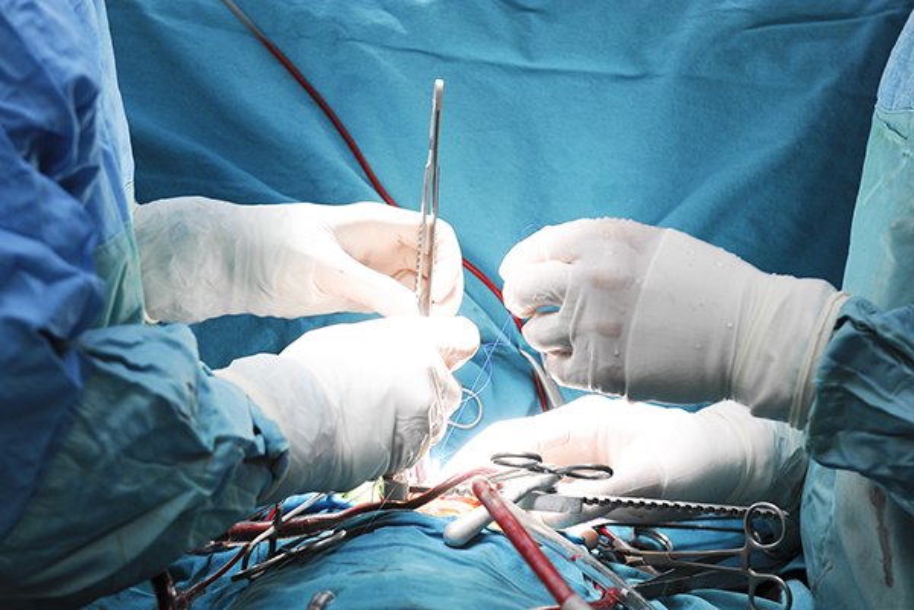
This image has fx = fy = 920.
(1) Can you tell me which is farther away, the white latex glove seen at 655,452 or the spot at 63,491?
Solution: The white latex glove seen at 655,452.
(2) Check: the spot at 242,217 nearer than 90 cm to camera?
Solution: Yes.
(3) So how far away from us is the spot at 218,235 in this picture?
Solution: Roughly 56.8 cm.
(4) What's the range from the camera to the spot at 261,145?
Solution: Roughly 63.2 cm.
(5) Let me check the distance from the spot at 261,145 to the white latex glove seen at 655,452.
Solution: Roughly 33.1 cm.
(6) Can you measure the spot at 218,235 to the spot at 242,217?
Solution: Roughly 1.9 cm.
